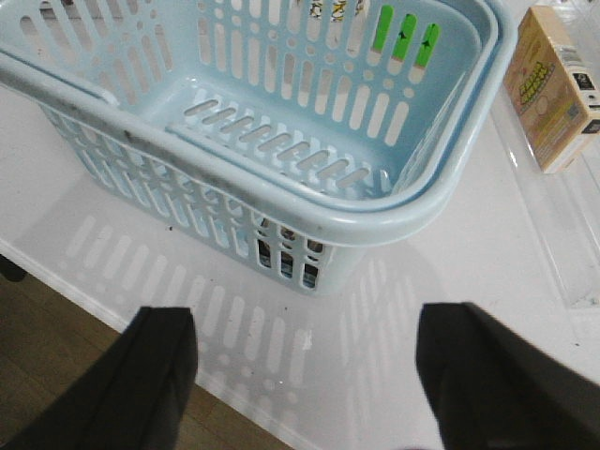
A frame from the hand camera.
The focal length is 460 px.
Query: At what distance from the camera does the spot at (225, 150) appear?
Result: By my estimate, the spot at (225, 150) is 23.0 cm from the camera.
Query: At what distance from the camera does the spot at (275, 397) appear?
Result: By my estimate, the spot at (275, 397) is 34.9 cm from the camera.
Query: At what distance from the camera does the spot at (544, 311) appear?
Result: By my estimate, the spot at (544, 311) is 40.0 cm from the camera.
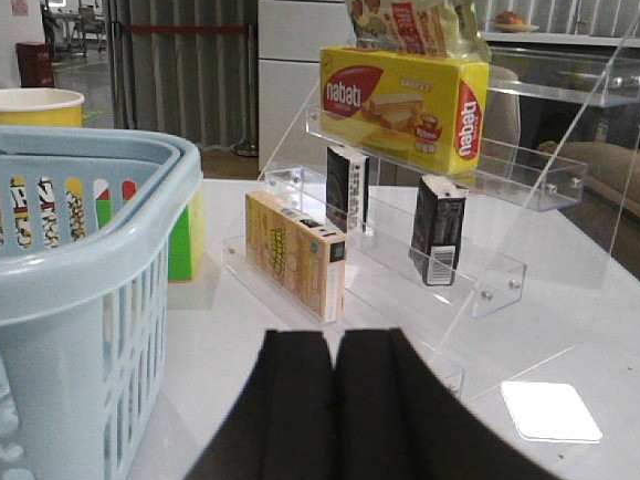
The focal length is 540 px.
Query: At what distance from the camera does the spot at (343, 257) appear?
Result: By my estimate, the spot at (343, 257) is 48.8 cm from the camera.
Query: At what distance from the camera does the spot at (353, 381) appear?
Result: By my estimate, the spot at (353, 381) is 9.8 cm from the camera.
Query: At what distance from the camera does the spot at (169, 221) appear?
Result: By my estimate, the spot at (169, 221) is 27.2 cm from the camera.
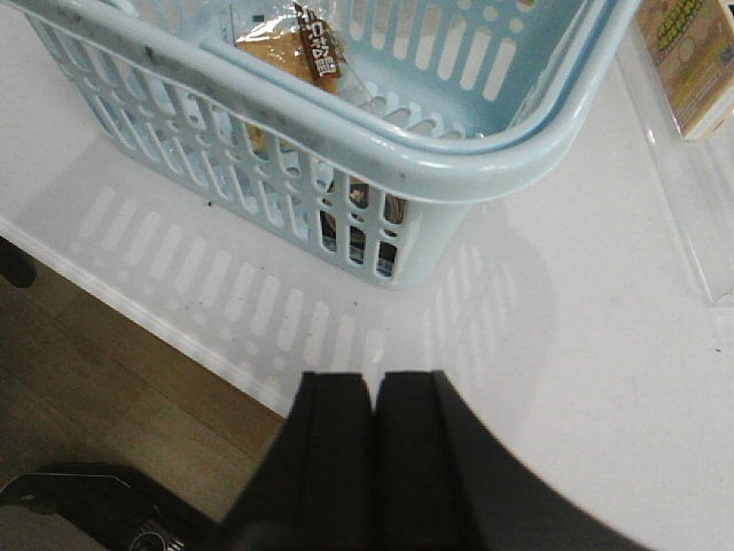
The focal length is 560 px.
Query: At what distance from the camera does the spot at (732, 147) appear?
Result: By my estimate, the spot at (732, 147) is 45.8 cm from the camera.
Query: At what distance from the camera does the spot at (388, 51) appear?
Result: By my estimate, the spot at (388, 51) is 43.7 cm from the camera.
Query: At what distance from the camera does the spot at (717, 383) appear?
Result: By my estimate, the spot at (717, 383) is 36.9 cm from the camera.
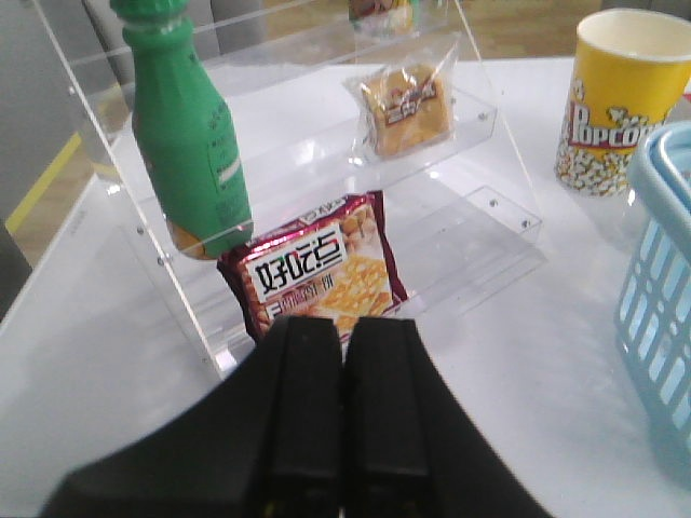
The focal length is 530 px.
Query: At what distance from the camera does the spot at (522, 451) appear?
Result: By my estimate, the spot at (522, 451) is 39.8 cm from the camera.
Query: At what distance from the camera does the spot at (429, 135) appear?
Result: By my estimate, the spot at (429, 135) is 49.5 cm from the camera.
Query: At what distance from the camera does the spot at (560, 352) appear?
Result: By my estimate, the spot at (560, 352) is 46.0 cm from the camera.
